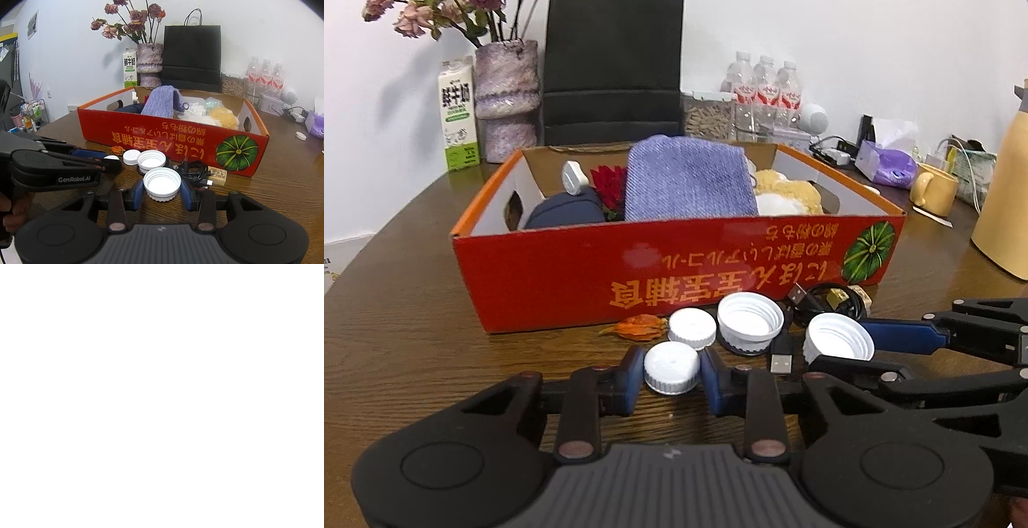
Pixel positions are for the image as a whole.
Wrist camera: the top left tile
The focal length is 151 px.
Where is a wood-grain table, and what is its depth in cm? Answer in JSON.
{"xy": [283, 193], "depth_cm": 16.1}
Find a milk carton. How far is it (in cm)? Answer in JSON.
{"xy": [130, 69], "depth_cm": 67.5}
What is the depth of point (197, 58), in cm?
52.5
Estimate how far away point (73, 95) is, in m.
1.06
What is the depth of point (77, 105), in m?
1.10
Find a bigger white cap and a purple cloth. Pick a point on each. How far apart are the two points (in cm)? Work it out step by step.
Bigger white cap: pixel (162, 182), depth ≈ 15.0 cm
Purple cloth: pixel (162, 103), depth ≈ 25.2 cm
Difference across the image ≈ 11.0 cm
Depth difference = 25.2 − 15.0 = 10.2 cm
Total distance = √(difference across the image² + depth difference²) = √(11.0² + 10.2²) = 15.0 cm
